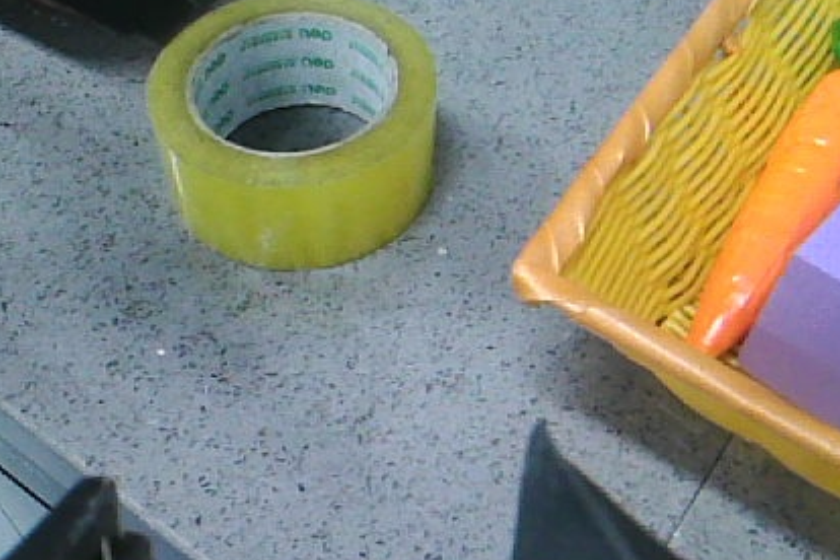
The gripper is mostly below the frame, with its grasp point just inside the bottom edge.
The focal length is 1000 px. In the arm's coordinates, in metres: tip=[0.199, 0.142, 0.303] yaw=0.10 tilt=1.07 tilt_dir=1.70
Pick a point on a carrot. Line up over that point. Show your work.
Carrot: pixel (800, 191)
Where the gripper would land: below the image
Offset right in the image ~ 0.156 m
Offset up in the image ~ 0.191 m
Image right, in the arm's axes = (cos(yaw), sin(yaw)) = (cos(0.10), sin(0.10)) = (0.995, 0.100)
Image up, in the arm's axes = (-sin(yaw), cos(yaw)) = (-0.100, 0.995)
Move = offset right * image right + offset up * image up = 0.156 * (0.995, 0.100) + 0.191 * (-0.100, 0.995) = (0.136, 0.206) m
Goal = tip + move = (0.199, 0.142) + (0.136, 0.206) = (0.335, 0.348) m
Length of the move = sqrt(0.136**2 + 0.206**2) = 0.247 m
Lined up before the move (within 0.02 m)? 0.247 >= 0.02, so no
